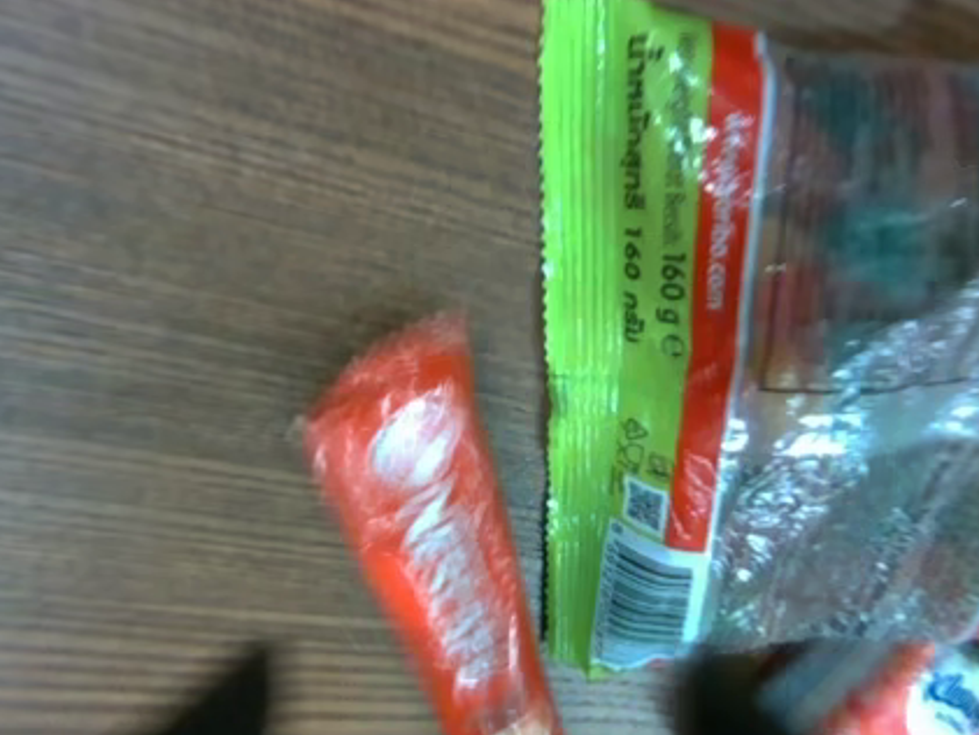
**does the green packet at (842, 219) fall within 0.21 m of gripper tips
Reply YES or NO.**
YES

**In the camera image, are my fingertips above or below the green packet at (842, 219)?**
The fingertips appear below the green packet at (842, 219) in the camera image.

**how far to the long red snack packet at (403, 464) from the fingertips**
I'd put it at 4.3 cm.

